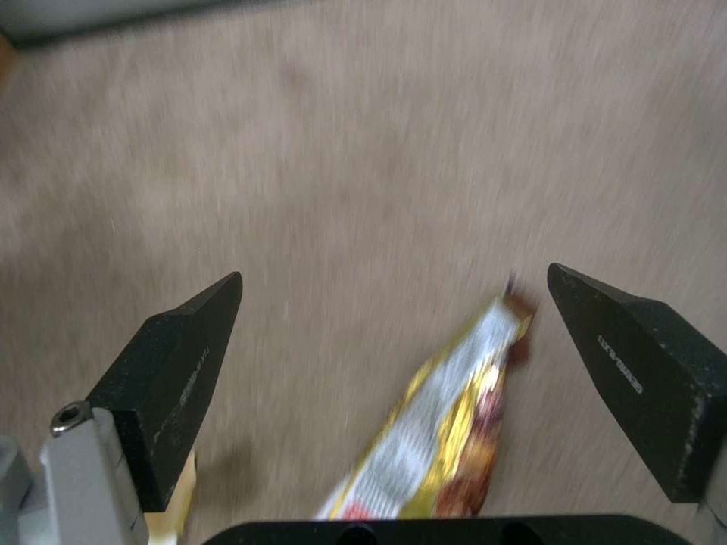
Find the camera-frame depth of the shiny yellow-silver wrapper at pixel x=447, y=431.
approx. 25.1 cm
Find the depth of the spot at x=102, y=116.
approx. 41.8 cm
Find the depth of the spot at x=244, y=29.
approx. 45.6 cm
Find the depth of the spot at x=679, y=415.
approx. 7.3 cm
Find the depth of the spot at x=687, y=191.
approx. 31.2 cm
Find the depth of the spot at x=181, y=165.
approx. 37.6 cm
